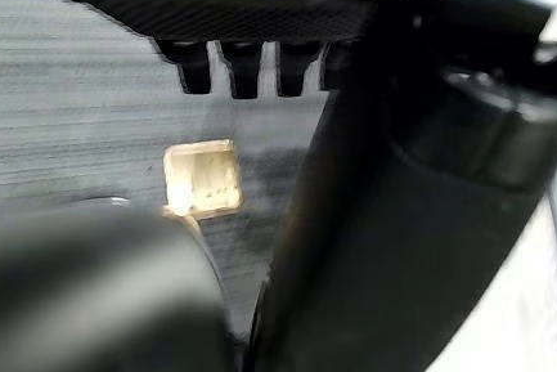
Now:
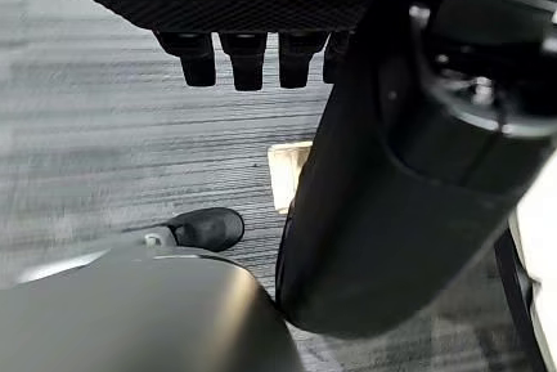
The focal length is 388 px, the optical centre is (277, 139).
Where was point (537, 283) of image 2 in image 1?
hidden
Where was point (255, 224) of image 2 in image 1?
hidden
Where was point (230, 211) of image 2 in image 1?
hidden
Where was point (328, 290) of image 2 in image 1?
on the gripper
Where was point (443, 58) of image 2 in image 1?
on the gripper
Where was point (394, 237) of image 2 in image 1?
on the gripper
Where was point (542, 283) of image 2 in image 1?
hidden
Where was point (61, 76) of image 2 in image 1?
out of view
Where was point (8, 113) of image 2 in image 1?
out of view
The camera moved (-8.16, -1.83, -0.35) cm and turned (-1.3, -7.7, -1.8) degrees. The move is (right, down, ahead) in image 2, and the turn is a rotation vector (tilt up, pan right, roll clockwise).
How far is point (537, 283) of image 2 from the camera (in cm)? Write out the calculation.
In image 1: hidden, so can't triangulate
Depth by eye ≈ 29.0 cm
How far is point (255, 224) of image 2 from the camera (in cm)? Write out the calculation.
In image 1: hidden, so can't triangulate
Depth by eye ≈ 62.3 cm
